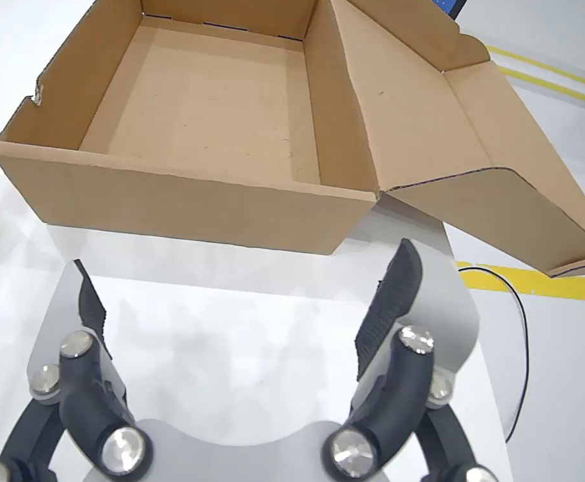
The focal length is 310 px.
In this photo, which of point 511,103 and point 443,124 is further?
point 511,103

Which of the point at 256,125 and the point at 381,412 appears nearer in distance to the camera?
the point at 381,412

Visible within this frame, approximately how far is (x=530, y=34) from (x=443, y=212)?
2433 millimetres

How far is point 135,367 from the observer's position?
0.537ft

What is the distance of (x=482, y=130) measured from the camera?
385 millimetres

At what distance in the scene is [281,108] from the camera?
307mm

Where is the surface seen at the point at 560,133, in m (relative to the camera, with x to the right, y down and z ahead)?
(1.254, -0.498, 1.525)

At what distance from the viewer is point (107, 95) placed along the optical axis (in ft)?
0.83

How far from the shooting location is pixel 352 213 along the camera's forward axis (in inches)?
7.72

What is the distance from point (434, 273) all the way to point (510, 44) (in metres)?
2.53

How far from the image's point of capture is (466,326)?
0.09 meters

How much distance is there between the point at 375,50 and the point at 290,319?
0.902 ft

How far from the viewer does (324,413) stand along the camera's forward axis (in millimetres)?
187

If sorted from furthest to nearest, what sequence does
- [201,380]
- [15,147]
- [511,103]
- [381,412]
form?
[511,103] → [201,380] → [15,147] → [381,412]

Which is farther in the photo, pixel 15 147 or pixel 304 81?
pixel 304 81

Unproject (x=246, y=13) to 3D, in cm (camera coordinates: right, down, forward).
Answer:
(-5.5, -27.2, 34.9)

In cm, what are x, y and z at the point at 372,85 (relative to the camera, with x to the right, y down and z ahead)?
(6.6, -12.8, 26.0)

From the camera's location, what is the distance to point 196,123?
268mm

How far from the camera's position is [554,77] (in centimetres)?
191.0

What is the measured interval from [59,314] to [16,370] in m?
0.11

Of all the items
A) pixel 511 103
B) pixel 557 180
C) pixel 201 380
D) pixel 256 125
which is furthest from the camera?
pixel 511 103

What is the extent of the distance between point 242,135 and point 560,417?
1033mm
